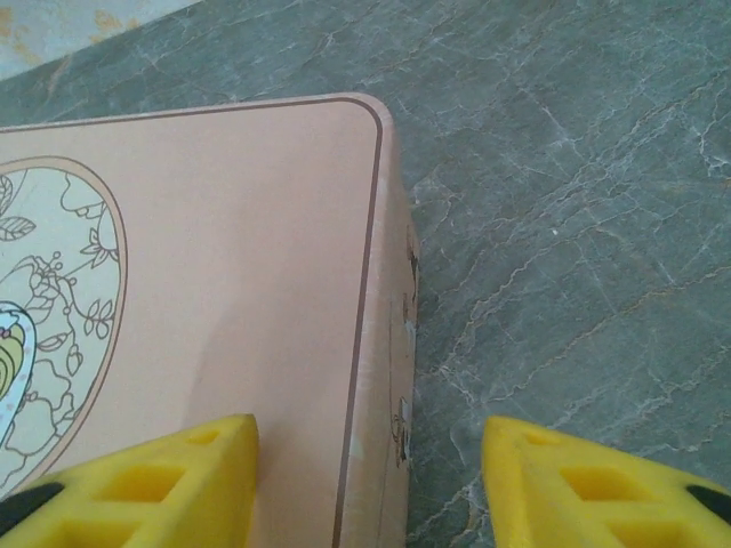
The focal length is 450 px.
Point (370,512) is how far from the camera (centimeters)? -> 10.1 cm
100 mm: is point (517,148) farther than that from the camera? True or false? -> True
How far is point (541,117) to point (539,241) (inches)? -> 2.6 in
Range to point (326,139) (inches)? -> 4.9 in
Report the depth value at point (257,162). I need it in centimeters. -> 12.6 cm
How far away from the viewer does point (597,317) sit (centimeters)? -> 17.1 cm
